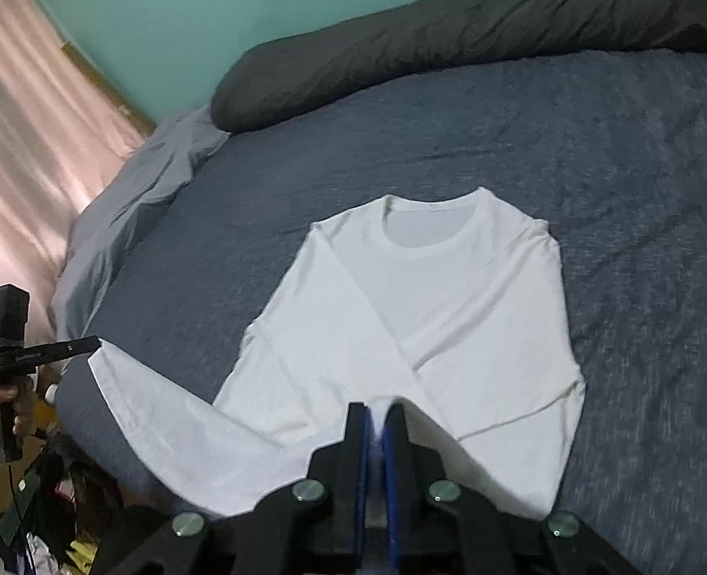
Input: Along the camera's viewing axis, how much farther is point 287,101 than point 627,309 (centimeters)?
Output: ~74.9cm
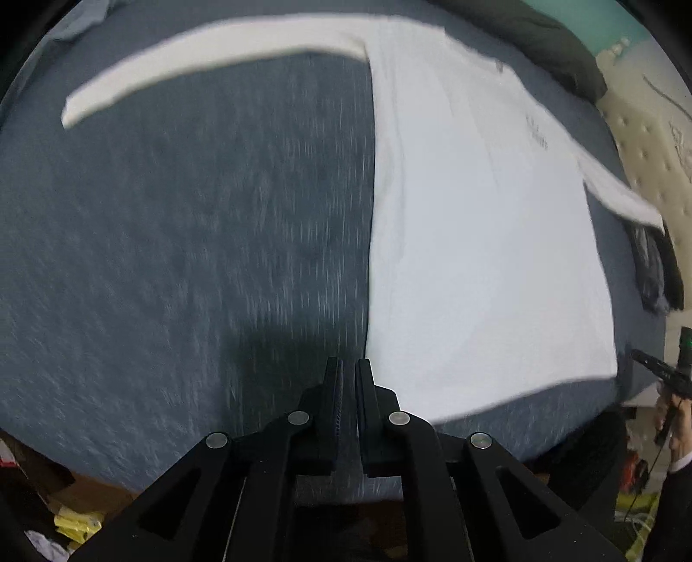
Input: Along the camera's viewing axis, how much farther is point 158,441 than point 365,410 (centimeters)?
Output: ~4.9cm
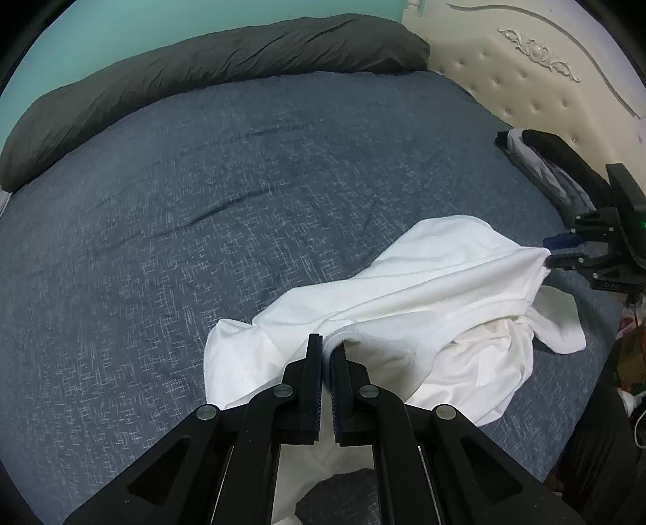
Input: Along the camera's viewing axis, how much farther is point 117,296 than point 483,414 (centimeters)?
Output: ~4.3cm
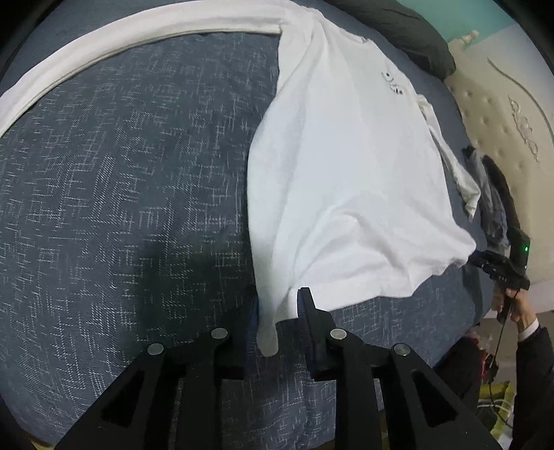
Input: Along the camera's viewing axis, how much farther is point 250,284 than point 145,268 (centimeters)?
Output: ~3.1cm
